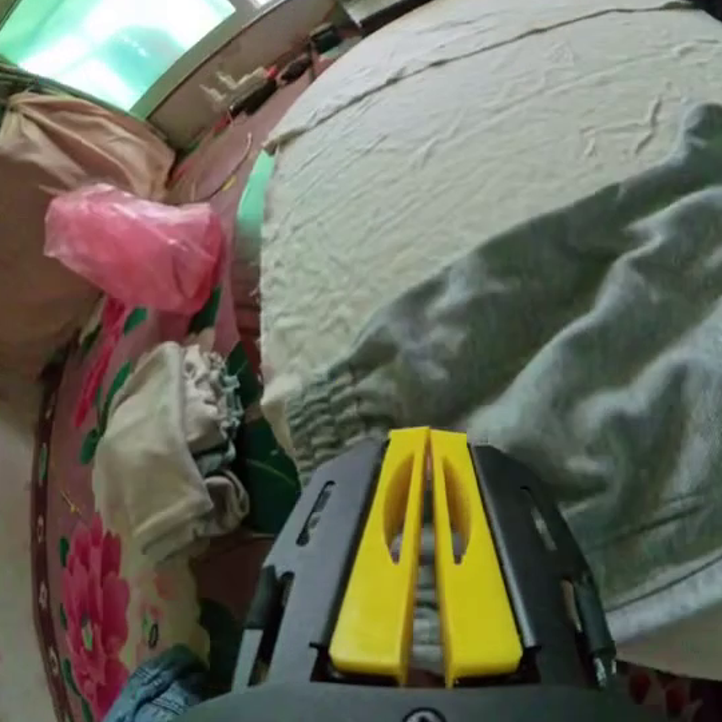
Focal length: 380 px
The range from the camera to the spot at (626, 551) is 5.3 inches.
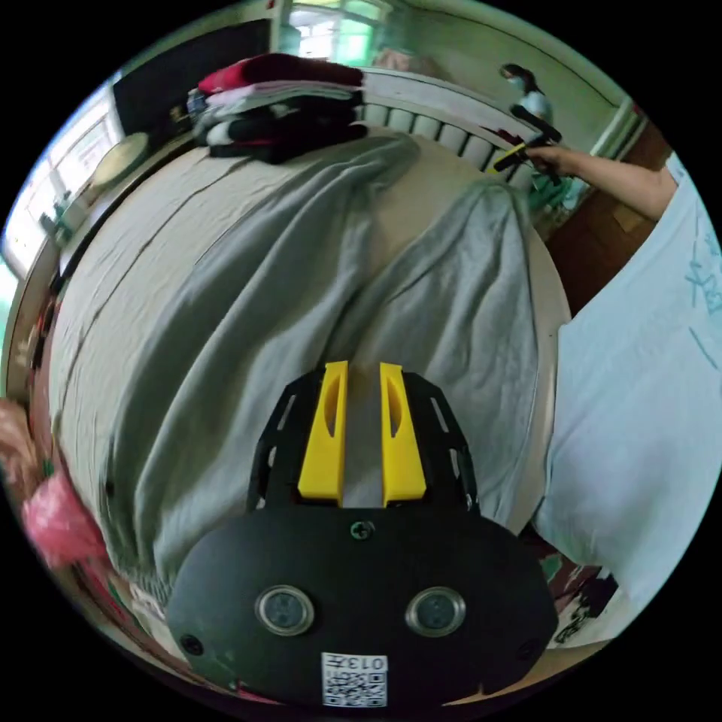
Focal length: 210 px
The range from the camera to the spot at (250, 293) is 6.9 inches.
